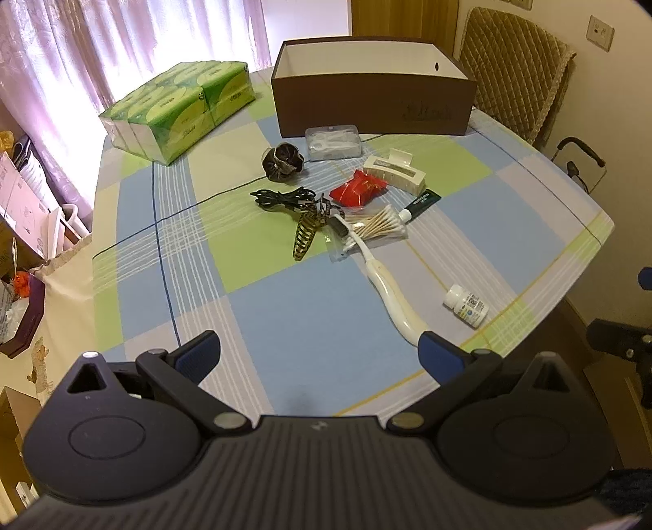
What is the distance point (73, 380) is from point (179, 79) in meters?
0.651

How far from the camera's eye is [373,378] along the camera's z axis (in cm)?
26.7

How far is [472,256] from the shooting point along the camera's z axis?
338mm

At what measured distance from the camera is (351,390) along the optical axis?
26.3cm

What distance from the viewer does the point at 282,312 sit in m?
0.316

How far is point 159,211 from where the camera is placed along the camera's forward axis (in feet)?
1.390

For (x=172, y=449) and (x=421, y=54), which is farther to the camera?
(x=421, y=54)

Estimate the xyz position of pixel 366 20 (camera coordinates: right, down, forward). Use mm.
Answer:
(143, -735, 710)

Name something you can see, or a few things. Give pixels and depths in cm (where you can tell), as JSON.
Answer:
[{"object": "black cable", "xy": [280, 197]}, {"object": "brown open box", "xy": [372, 103], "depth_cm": 44.1}, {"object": "clear plastic case", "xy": [333, 142]}, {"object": "red packet", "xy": [358, 188], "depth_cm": 37.9}, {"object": "cream hair clip", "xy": [394, 173], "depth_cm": 39.1}, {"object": "dark scrunchie", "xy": [282, 163], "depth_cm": 39.9}]

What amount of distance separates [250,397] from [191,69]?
2.164 ft

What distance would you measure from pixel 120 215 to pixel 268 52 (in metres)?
1.377

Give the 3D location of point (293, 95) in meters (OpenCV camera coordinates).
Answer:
(-0.042, -0.259, 0.429)

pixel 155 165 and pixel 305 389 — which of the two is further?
pixel 155 165

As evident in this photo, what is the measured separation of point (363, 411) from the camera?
251mm

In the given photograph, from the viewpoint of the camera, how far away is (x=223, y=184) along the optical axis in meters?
0.446

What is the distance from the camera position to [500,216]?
36.9 cm

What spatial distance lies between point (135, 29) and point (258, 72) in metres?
0.936

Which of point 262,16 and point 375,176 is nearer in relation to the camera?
point 375,176
